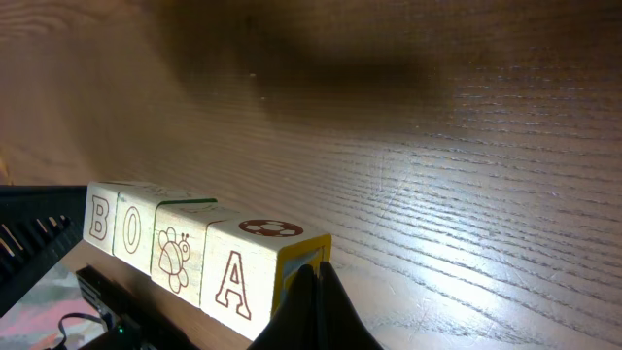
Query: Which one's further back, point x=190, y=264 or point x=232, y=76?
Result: Point x=232, y=76
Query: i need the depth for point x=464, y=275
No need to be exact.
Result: 17 cm
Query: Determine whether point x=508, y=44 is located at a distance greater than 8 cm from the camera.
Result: Yes
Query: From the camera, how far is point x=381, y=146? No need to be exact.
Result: 18 cm
